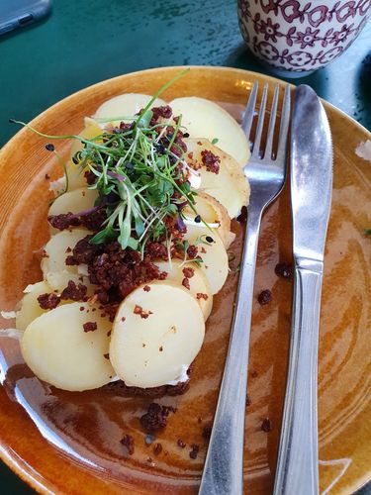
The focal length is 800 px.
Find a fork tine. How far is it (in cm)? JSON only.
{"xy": [260, 124], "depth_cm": 50.3}
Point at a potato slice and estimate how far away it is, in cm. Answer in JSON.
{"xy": [155, 336], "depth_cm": 39.7}
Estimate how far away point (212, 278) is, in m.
0.43
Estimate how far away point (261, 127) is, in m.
0.50
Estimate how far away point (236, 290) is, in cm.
44.8
